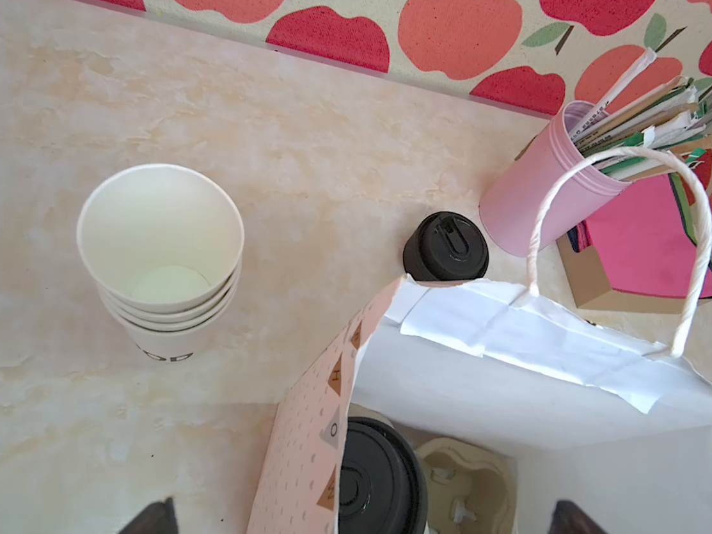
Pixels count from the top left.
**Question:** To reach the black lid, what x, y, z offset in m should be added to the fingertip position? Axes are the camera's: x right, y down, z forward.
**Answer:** (0.008, 0.061, 0.116)

